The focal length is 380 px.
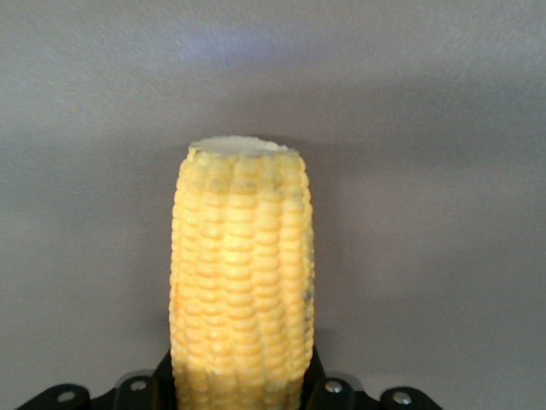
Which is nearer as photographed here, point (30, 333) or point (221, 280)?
point (221, 280)

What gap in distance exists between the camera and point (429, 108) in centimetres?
13.2

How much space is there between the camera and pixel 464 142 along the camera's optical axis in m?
0.135

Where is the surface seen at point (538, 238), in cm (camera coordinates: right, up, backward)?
(10.1, -1.3, -14.3)

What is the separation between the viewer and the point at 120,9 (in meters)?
0.128

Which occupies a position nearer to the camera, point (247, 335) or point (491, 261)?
point (247, 335)

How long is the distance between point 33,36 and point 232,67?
70 mm

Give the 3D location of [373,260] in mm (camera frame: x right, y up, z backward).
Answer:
(39, -22, -148)

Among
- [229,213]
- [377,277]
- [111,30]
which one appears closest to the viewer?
[229,213]

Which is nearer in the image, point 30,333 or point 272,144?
point 272,144

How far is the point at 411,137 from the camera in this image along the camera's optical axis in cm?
13.5

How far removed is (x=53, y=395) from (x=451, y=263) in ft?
0.465

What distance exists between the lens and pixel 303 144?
138 mm

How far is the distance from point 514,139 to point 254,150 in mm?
93

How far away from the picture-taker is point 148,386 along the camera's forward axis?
113 millimetres

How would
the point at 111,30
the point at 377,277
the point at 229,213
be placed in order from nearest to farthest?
1. the point at 229,213
2. the point at 111,30
3. the point at 377,277

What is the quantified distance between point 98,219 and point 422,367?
0.485ft

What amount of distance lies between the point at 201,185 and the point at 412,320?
104 mm

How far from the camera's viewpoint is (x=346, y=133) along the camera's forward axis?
13.6 cm

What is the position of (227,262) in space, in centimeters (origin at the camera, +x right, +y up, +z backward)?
(-1.3, -1.6, -10.9)

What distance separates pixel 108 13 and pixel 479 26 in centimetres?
12.2

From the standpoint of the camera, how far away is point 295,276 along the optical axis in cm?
11.4

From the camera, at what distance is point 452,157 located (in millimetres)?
136
